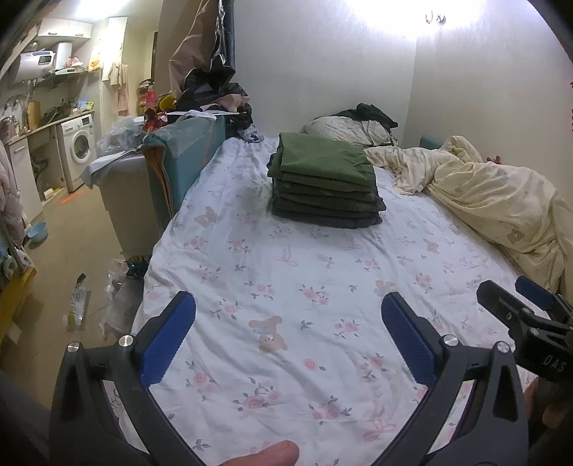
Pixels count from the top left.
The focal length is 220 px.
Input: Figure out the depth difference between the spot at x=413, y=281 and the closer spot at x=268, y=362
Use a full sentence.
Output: From the camera, the spot at x=413, y=281 is more distant than the spot at x=268, y=362 by 0.154 m.
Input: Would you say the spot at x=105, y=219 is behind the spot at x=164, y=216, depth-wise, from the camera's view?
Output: Yes.
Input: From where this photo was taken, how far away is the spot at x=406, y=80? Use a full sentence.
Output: The spot at x=406, y=80 appears at a camera distance of 1.350 m.
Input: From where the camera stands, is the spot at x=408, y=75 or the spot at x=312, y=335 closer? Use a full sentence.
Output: For the spot at x=408, y=75 versus the spot at x=312, y=335, closer to the camera is the spot at x=312, y=335.
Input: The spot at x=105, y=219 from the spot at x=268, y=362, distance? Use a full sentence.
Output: The straight-line distance between the spot at x=105, y=219 and the spot at x=268, y=362 is 1.657 m.
